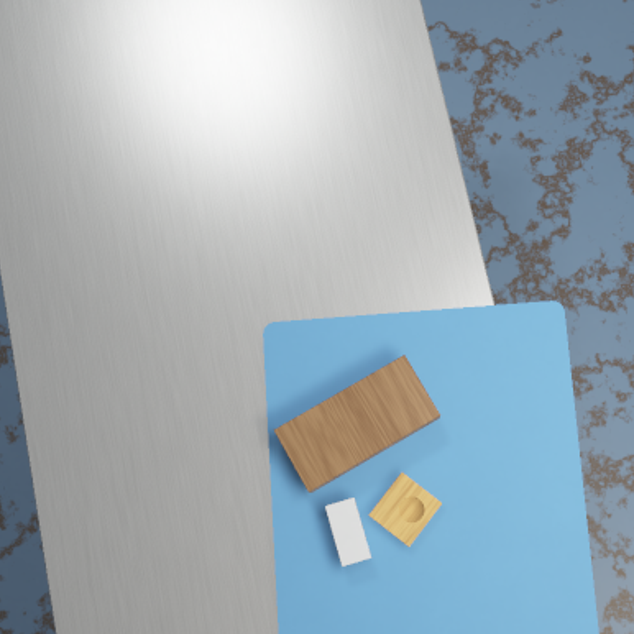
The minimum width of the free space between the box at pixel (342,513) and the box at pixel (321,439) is 0.023 m.
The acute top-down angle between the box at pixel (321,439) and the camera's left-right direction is 29 deg.
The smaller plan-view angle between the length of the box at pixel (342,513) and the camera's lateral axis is 74 deg.
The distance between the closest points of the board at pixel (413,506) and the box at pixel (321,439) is 0.034 m.
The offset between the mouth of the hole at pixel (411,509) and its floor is 0.009 m.
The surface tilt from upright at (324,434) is 90 deg.
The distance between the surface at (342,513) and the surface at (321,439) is 0.091 m.
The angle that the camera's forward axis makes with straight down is 14 deg.
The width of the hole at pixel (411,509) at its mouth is 0.031 m.
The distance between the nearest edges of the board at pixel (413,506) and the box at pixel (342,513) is 0.011 m.
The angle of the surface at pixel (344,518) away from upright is 90 deg.
